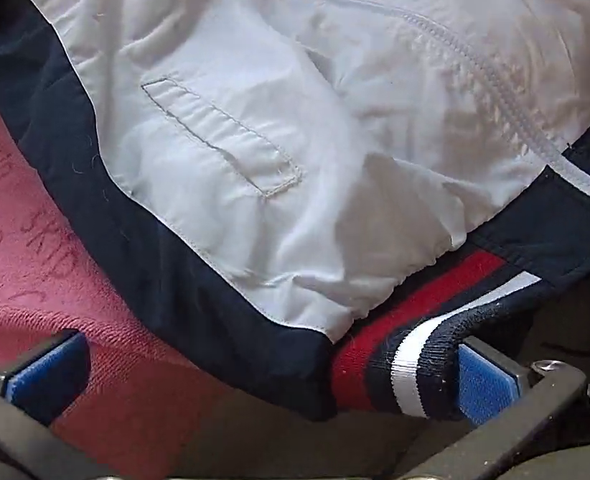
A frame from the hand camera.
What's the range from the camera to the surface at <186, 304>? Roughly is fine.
8 in.

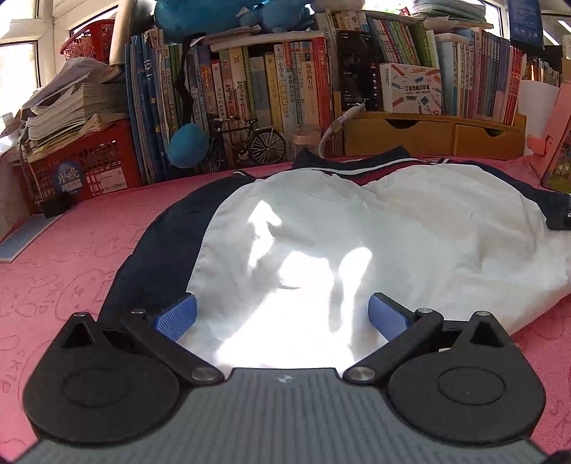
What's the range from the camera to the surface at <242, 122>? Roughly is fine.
18 in.

